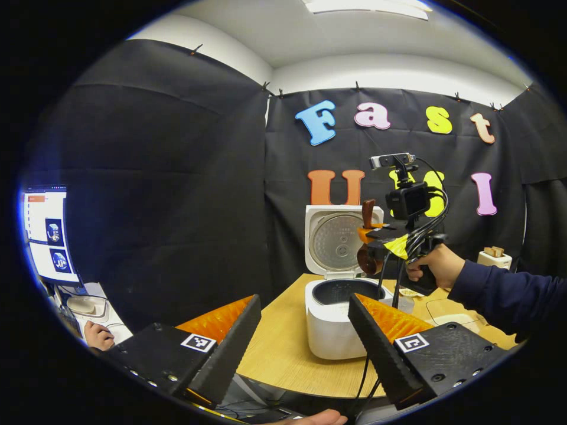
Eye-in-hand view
Input: Could you work out the distance between the white rice cooker at 332,330 and the wooden table at 282,355?
Output: about 191 mm
Input: In this picture, how far from the camera is the white rice cooker at 332,330?
Output: about 273 mm
Input: Which is nearer to us in this shot, the wooden table at 282,355 or pixel 338,347?
Output: pixel 338,347
Input: If you measured from the camera, would pixel 370,82 or pixel 184,307 be closer?
Output: pixel 184,307
